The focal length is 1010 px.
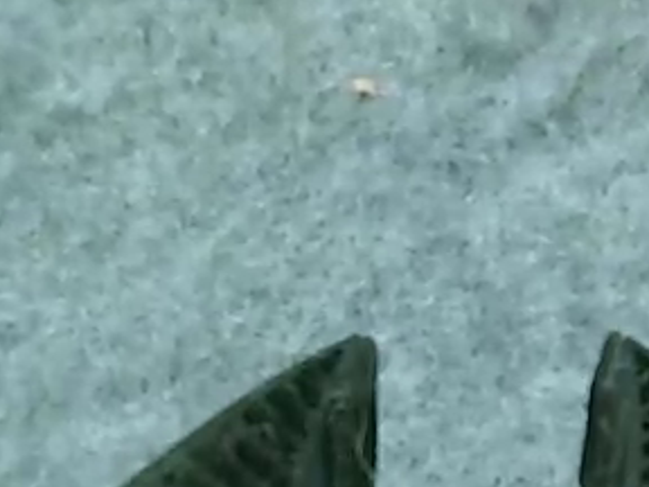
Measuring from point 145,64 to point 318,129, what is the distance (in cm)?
2.8

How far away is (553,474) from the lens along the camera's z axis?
0.143 metres

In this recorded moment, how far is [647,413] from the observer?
108mm

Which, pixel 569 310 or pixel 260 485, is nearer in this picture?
pixel 260 485

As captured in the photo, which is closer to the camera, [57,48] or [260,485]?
[260,485]

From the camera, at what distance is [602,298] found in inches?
5.55

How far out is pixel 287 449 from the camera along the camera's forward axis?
0.352 feet

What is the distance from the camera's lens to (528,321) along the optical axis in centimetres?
14.3

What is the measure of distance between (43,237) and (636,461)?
0.305ft

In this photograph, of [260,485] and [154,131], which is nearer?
[260,485]

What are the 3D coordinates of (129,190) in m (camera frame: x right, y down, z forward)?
(-0.028, -0.008, 0.153)

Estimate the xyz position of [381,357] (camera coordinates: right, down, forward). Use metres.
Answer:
(0.008, 0.016, 0.146)

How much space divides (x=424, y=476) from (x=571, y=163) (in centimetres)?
4.9

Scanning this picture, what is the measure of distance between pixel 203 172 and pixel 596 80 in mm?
58

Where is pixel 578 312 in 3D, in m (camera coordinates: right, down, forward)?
(0.036, 0.010, 0.142)

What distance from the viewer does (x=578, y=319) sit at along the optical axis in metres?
0.142

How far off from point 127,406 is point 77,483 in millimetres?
13

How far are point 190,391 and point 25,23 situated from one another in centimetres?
5.9

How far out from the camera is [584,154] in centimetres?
14.1

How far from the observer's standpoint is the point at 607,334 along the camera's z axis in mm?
141

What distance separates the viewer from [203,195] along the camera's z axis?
0.151 metres
